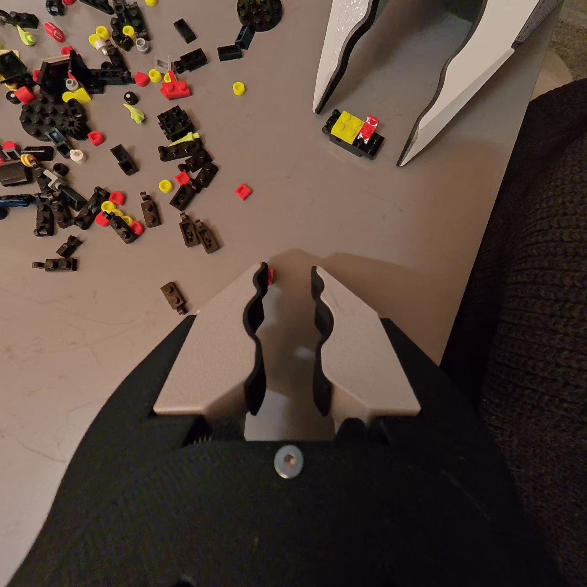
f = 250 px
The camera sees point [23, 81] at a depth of 16 centimetres.
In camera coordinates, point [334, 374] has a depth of 7 centimetres.
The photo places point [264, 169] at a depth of 16 centimetres.
